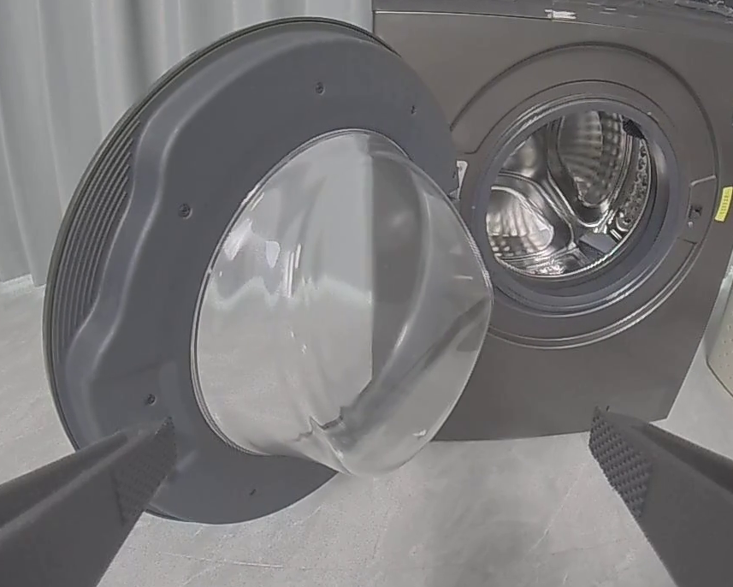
Give me the range from the camera to the open door at x=272, y=264. I need it in cm.
Answer: About 28.6 centimetres.
What's the straight distance from the open door at x=272, y=264 over to point x=225, y=91 in cm?
Answer: About 11.3 centimetres.
Need depth of point x=511, y=239 from the camera. I need it in cm.
Answer: About 87.9 centimetres.
Straight-line distance, point x=126, y=238 to point x=511, y=239 in cm?
Answer: About 78.3 centimetres.
Give me the range from the camera to point x=121, y=419. I need it in cm.
Answer: About 25.7 centimetres.
